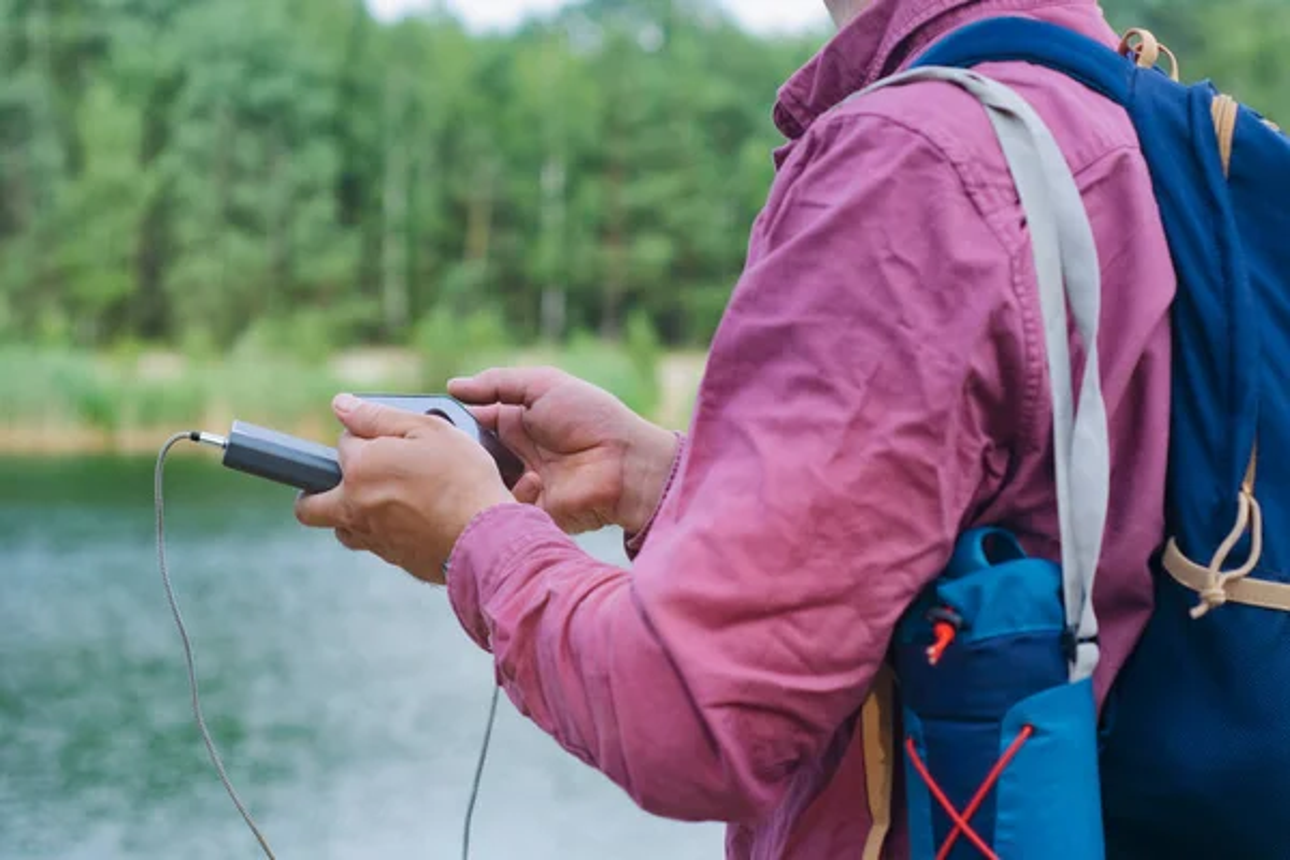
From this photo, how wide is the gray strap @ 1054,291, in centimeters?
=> That'd be about 3.2 centimeters.
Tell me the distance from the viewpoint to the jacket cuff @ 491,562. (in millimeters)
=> Roughly 1821 millimeters from the viewpoint.
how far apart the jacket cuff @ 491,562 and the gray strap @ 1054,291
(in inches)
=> About 15.8 inches.
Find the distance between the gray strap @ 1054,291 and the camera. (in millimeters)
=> Its depth is about 1727 millimeters.
